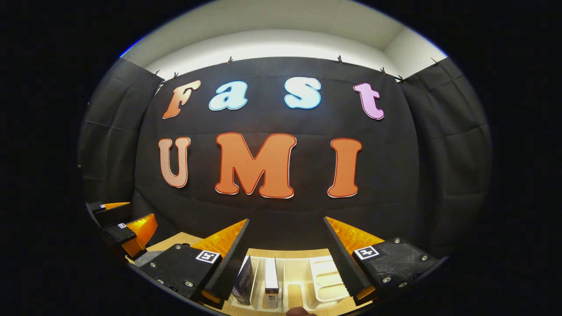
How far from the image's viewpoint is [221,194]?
1.952 ft

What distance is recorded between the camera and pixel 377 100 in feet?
1.986

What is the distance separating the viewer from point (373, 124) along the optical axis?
1.958 feet

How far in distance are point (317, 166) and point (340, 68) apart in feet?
2.257

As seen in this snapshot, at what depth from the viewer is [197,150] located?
59.1 centimetres

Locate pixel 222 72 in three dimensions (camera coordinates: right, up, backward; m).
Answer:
(-0.367, 0.618, -0.636)

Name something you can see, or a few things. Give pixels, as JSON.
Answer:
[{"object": "rack", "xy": [325, 274]}, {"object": "white-spined book", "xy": [271, 281]}, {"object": "dark-covered book", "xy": [243, 285]}]

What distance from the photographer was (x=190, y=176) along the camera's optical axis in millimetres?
592

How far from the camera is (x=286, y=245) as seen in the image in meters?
0.619

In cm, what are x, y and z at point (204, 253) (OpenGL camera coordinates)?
(-5.1, -6.7, -6.3)

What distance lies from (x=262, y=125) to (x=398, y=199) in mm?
854

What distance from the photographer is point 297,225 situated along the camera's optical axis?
23.66 inches

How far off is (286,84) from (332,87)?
0.239m

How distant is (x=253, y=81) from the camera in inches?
24.56

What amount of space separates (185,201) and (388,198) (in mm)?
1094
